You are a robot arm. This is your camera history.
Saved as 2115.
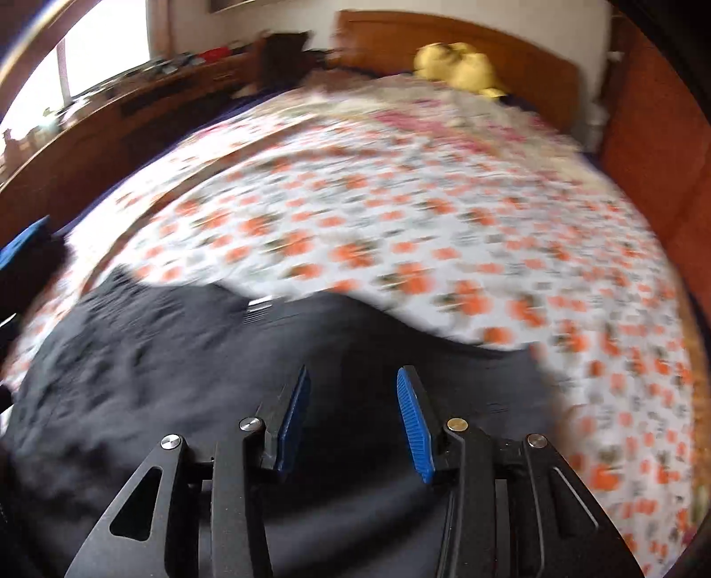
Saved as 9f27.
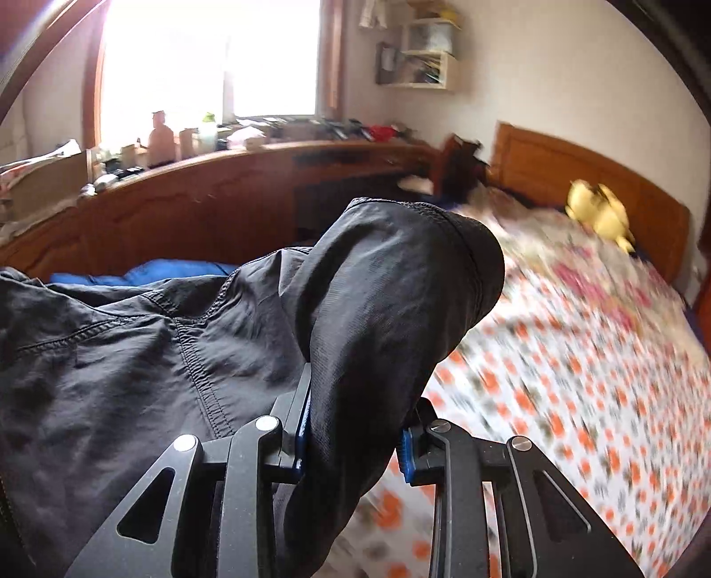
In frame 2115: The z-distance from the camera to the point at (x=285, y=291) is 0.258 m.
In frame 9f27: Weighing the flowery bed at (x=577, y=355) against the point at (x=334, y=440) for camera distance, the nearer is the point at (x=334, y=440).
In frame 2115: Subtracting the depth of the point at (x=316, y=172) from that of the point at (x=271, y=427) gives -0.334 m.
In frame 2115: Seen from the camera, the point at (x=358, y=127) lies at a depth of 0.553 m.
